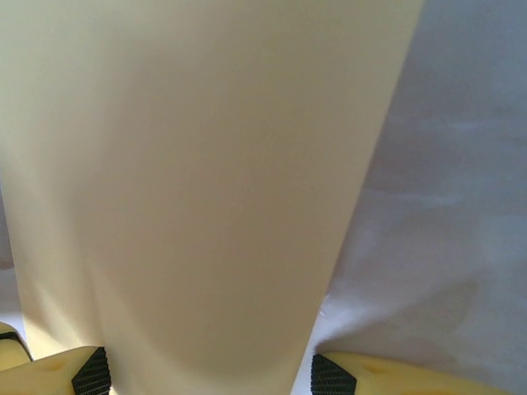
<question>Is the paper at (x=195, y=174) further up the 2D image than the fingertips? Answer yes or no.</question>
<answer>Yes</answer>
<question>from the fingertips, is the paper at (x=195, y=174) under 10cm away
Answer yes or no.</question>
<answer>Yes</answer>
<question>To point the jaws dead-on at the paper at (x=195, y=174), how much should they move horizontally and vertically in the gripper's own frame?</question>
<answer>Left: 0.4cm, then up: 4.6cm</answer>
